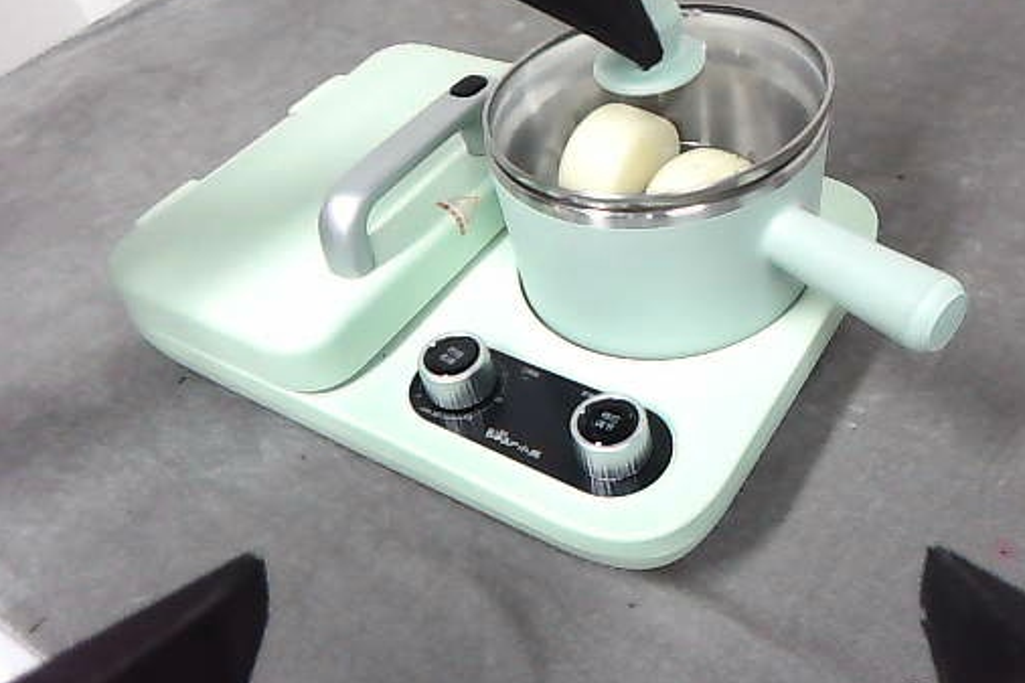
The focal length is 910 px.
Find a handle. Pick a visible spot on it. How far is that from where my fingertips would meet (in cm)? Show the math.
Where the fingertips would meet: pixel (600, 581), depth: about 12.3 cm
Handle: pixel (458, 110), depth: about 46.6 cm
Ahead = object depth - fingertip depth = 46.6 - 12.3 = 34.3 cm
Right of the fingertips: about -7.0 cm
Down from the fingertips: about -15.8 cm
Straight-line distance = sqrt(ahead^2 + right^2 + down^2) = sqrt(34.3^2 + (-7.0)^2 + (-15.8)^2) = 38.4 cm
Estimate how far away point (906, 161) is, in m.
0.588
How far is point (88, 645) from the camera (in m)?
0.096
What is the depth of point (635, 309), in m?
0.403
